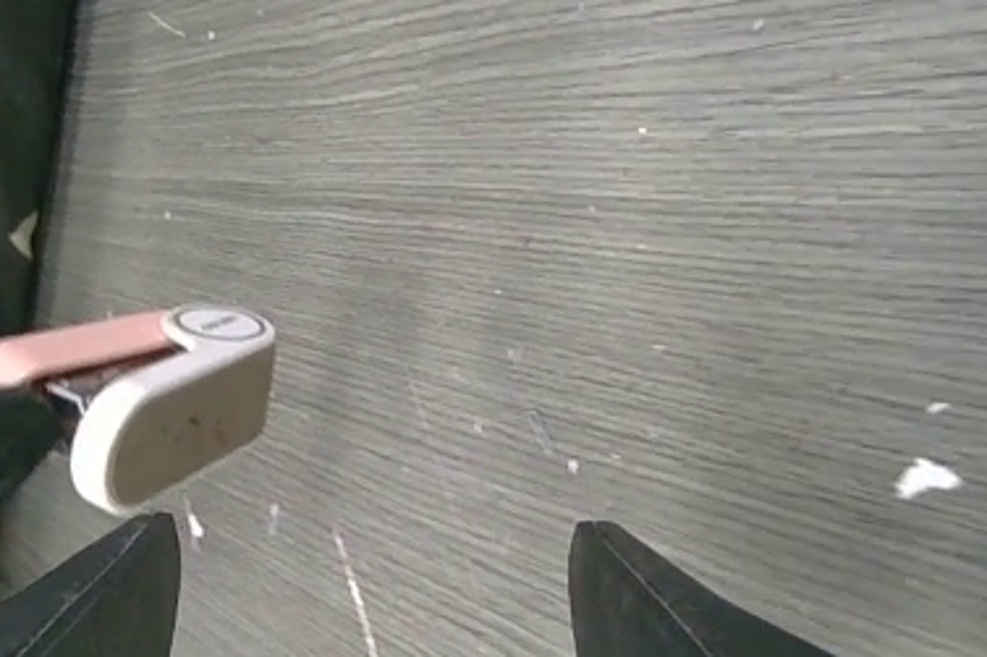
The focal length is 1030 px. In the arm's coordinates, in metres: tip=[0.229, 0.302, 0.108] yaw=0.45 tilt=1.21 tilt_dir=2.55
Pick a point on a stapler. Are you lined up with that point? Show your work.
Stapler: at (181, 417)
Where the gripper would land, going straight down: (758, 527)
Offset right in the image ≈ -0.067 m
Offset up in the image ≈ 0.021 m
Image right, in the arm's axes = (cos(yaw), sin(yaw)) = (cos(0.45), sin(0.45)) = (0.900, 0.435)
Image up, in the arm's axes = (-sin(yaw), cos(yaw)) = (-0.435, 0.900)
Move = offset right × image right + offset up × image up = -0.067 × (0.900, 0.435) + 0.021 × (-0.435, 0.900) = (-0.069, -0.010) m
Target = tip + move = (0.229, 0.302) + (-0.069, -0.010) = (0.160, 0.292) m
Distance to move = √((-0.069)² + (-0.010)²) = 0.070 m
Lined up (within 0.02 m)? 0.070 ≥ 0.02, so no
